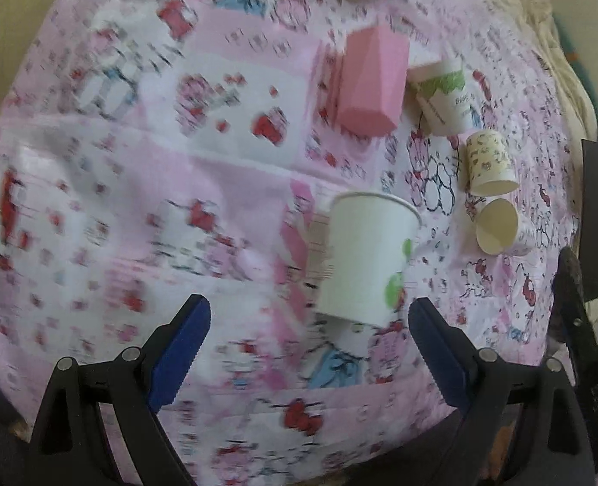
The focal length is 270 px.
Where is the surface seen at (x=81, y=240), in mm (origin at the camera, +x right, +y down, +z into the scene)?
(-152, 1, 140)

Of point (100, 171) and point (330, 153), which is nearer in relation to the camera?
point (100, 171)

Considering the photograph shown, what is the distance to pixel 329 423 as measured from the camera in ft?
0.663

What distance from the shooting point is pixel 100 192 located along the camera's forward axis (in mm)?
146

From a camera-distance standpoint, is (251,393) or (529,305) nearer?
(251,393)

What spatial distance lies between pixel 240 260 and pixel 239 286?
0.019 metres

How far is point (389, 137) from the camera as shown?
0.238 m

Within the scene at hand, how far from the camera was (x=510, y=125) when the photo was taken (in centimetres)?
32.1

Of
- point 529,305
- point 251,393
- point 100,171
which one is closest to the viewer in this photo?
point 100,171

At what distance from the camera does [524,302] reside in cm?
31.4

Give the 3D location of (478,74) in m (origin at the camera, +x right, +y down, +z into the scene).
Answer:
(0.300, -0.278, 0.300)

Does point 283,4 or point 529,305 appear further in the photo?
point 529,305

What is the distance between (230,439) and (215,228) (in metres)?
0.172

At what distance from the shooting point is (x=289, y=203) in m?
0.206

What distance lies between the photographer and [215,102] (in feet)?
0.593

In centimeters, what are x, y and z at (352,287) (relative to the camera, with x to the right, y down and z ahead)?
(3.3, 2.7, 15.8)

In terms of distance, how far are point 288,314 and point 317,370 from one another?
0.185 feet

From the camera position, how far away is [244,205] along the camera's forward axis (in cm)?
19.4

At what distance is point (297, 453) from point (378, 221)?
22.1 cm

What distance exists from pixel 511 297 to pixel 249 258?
1.254 ft

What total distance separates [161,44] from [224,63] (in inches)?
2.41

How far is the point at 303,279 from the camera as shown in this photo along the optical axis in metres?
0.204

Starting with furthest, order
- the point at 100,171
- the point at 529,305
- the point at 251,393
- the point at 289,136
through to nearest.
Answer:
the point at 529,305 > the point at 289,136 > the point at 251,393 > the point at 100,171
